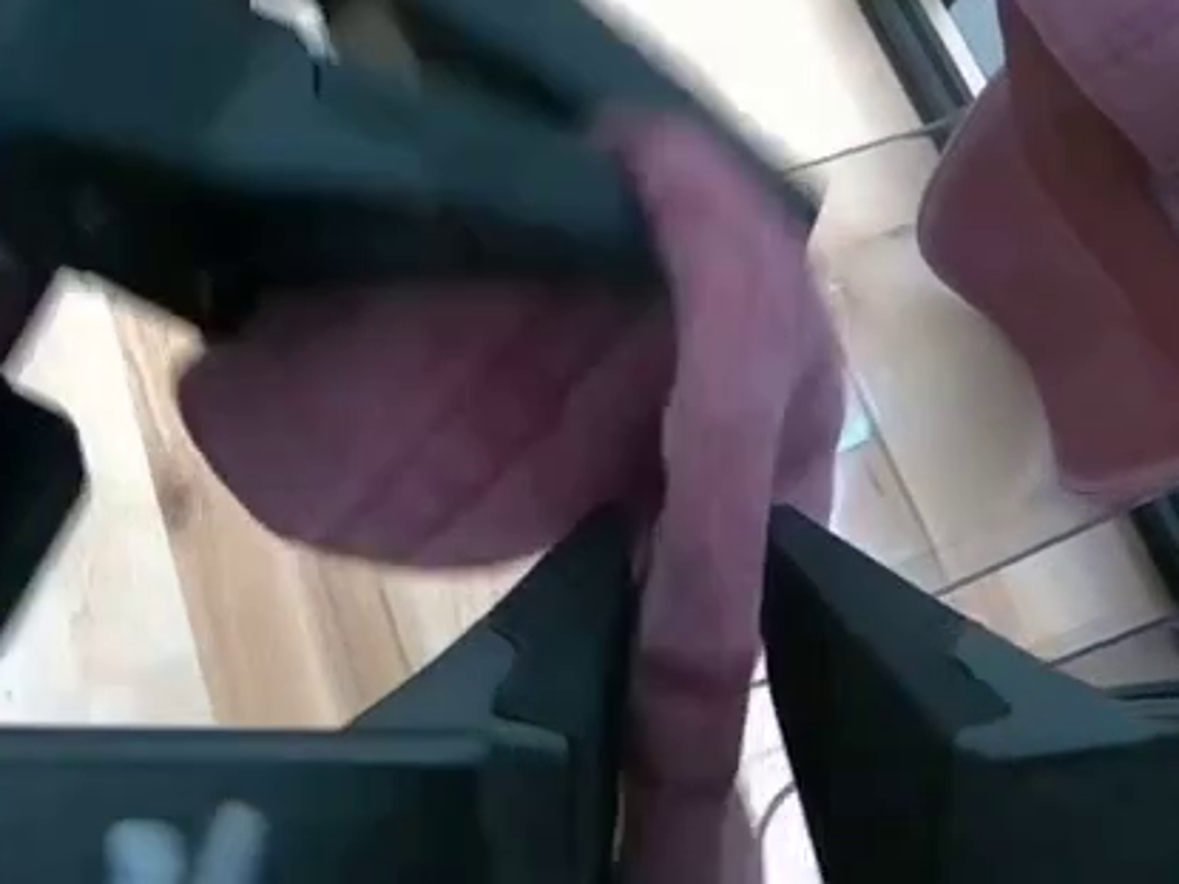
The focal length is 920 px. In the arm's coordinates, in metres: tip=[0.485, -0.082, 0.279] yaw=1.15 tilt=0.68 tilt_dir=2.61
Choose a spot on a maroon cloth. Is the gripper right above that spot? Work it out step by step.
Maroon cloth: at (421, 419)
Spot straight below the gripper: (695, 535)
Offset right in the picture ~ -0.033 m
Offset up in the picture ~ 0.016 m
Picture right, in the arm's axes = (cos(yaw), sin(yaw)) = (cos(1.15), sin(1.15)) = (0.408, 0.913)
Picture up, in the arm's axes = (-sin(yaw), cos(yaw)) = (-0.913, 0.408)
Move = offset right * picture right + offset up * picture up = -0.033 * (0.408, 0.913) + 0.016 * (-0.913, 0.408) = (-0.028, -0.024) m
New position = tip + move = (0.485, -0.082) + (-0.028, -0.024) = (0.457, -0.106) m
Length of the move = sqrt((-0.028)**2 + (-0.024)**2) = 0.037 m
Lined up (within 0.02 m)? 0.037 >= 0.02, so no
